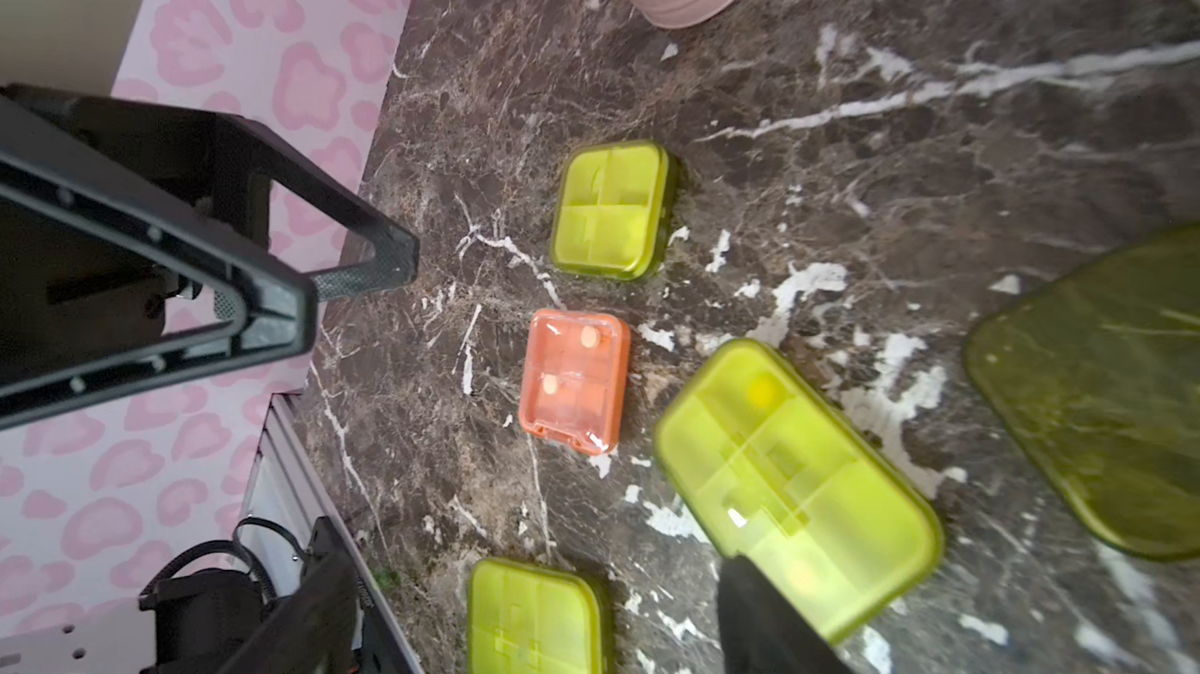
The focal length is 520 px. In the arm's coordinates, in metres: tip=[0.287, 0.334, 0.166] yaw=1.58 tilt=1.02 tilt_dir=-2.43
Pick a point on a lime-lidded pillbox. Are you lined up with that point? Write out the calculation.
Lime-lidded pillbox: pixel (795, 500)
Going straight down, the gripper lands at: (814, 509)
Gap right in the picture: about -0.006 m
Gap up in the picture: about 0.002 m
Picture right, in the arm's axes = (cos(yaw), sin(yaw)) = (cos(1.58), sin(1.58)) = (-0.009, 1.000)
Picture up, in the arm's axes = (-sin(yaw), cos(yaw)) = (-1.000, -0.009)
Move = gap right * picture right + gap up * picture up = -0.006 * (-0.009, 1.000) + 0.002 * (-1.000, -0.009) = (-0.002, -0.006) m
Target = tip + move = (0.287, 0.334) + (-0.002, -0.006) = (0.285, 0.328) m
Length of the move = sqrt((-0.002)^2 + (-0.006)^2) = 0.006 m
Lined up (within 0.02 m)? 0.006 < 0.02, so yes
